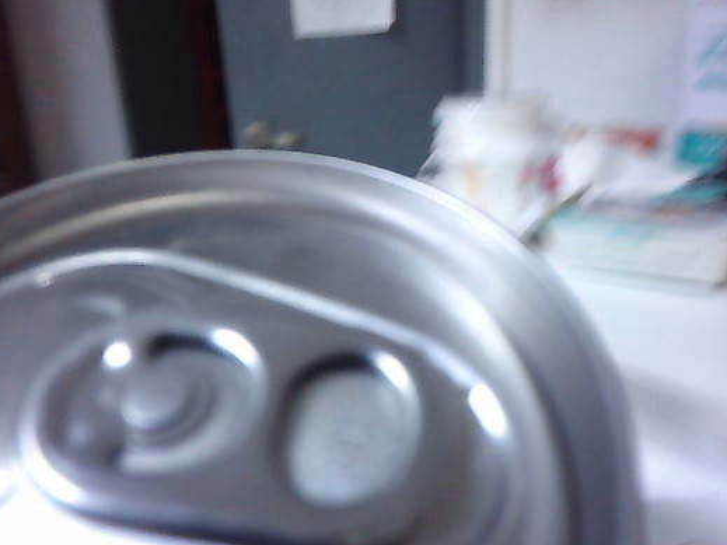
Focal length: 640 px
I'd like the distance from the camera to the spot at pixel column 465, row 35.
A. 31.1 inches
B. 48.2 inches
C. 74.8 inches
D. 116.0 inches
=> B.
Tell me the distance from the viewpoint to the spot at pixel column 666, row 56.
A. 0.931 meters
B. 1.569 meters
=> A.
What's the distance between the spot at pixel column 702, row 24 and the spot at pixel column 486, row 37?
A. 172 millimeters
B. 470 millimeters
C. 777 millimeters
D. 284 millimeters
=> B.
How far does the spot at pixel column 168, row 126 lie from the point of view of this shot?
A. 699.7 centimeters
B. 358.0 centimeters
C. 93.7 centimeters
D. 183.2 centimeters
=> D.
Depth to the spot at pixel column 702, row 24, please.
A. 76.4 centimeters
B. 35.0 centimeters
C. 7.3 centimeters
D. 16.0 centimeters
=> A.
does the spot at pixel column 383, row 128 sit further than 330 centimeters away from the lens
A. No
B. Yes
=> A.
